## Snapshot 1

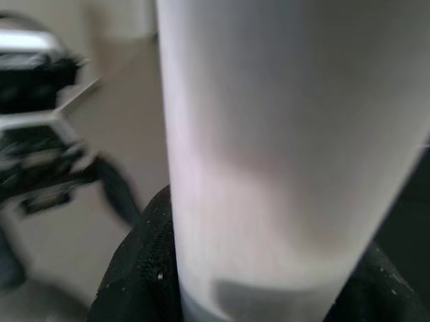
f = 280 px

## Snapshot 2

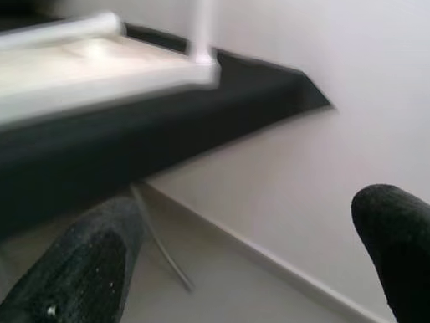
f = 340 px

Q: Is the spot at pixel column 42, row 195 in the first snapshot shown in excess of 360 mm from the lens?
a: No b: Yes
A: a: No
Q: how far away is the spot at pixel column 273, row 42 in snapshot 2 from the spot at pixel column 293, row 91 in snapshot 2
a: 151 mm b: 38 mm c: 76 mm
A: a: 151 mm
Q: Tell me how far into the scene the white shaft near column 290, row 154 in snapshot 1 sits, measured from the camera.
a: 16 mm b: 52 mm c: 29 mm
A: b: 52 mm
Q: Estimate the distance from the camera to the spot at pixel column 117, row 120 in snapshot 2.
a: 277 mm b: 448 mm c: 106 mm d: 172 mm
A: b: 448 mm
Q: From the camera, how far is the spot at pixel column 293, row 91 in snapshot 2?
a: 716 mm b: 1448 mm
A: a: 716 mm
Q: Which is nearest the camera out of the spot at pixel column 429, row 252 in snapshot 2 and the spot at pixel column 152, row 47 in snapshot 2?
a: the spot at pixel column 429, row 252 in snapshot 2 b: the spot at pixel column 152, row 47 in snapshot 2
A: a: the spot at pixel column 429, row 252 in snapshot 2
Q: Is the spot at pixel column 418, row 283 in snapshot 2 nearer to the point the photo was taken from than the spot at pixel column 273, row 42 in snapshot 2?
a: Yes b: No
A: a: Yes
